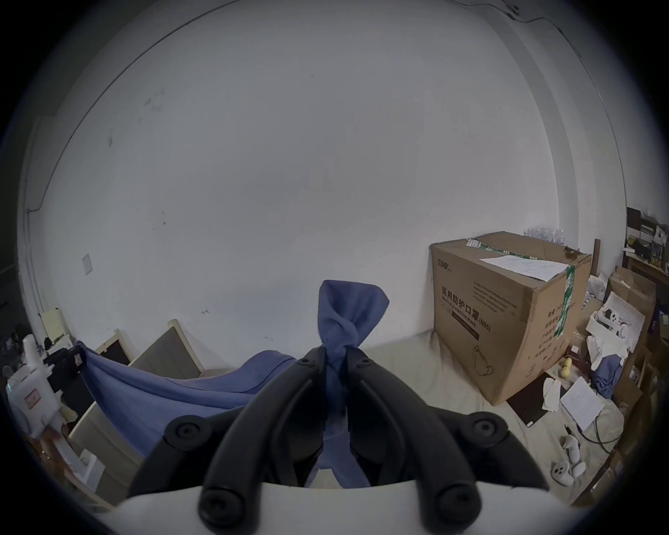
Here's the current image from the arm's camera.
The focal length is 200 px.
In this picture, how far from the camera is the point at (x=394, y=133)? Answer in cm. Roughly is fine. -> approx. 76 centimeters
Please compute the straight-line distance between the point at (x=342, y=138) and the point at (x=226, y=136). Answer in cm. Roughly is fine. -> approx. 56 centimeters
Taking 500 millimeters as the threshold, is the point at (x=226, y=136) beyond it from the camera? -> yep
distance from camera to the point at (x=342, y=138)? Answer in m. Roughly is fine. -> approx. 0.76 meters
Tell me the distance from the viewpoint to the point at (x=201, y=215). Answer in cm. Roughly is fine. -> approx. 82 centimeters
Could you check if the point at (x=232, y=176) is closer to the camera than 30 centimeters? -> nope
